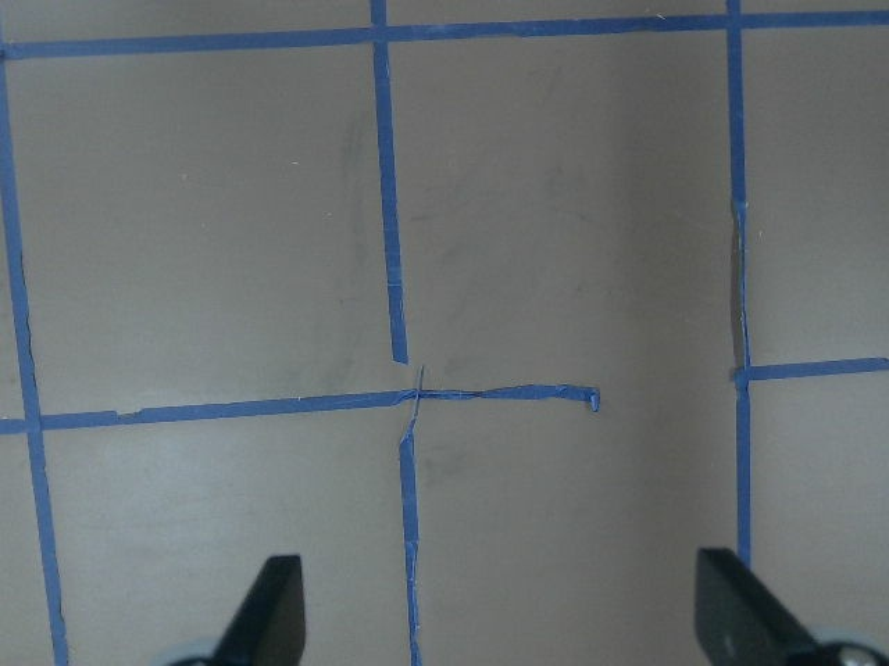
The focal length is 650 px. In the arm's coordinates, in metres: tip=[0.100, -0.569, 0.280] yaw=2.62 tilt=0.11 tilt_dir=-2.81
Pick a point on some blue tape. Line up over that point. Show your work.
Blue tape: pixel (7, 165)
Spot straight below the gripper: (441, 410)
Offset right in the picture ≈ -0.273 m
Offset up in the picture ≈ 0.168 m
Picture right, in the arm's axes = (cos(yaw), sin(yaw)) = (cos(2.62), sin(2.62)) = (-0.867, 0.498)
Picture up, in the arm's axes = (-sin(yaw), cos(yaw)) = (-0.498, -0.867)
Move = offset right × picture right + offset up × picture up = -0.273 × (-0.867, 0.498) + 0.168 × (-0.498, -0.867) = (0.153, -0.282) m
New position = tip + move = (0.100, -0.569) + (0.153, -0.282) = (0.253, -0.851) m
Length of the move = √(0.153² + (-0.282)²) = 0.321 m
Lined up before the move (within 0.02 m)? 0.321 ≥ 0.02, so no
